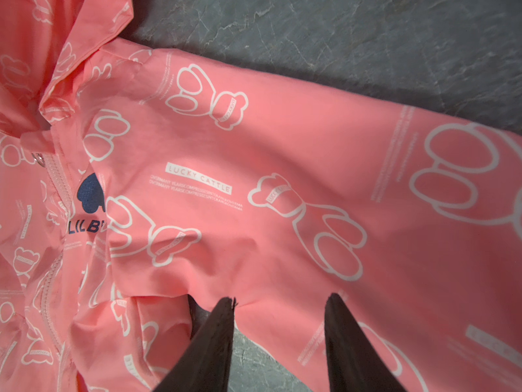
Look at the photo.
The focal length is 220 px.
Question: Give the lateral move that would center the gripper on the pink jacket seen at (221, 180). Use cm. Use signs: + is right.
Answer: -3.5

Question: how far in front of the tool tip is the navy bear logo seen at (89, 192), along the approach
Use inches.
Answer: 4.9

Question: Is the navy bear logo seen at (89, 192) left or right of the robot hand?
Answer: left

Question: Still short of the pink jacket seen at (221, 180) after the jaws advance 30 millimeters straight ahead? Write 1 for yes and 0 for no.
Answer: 1

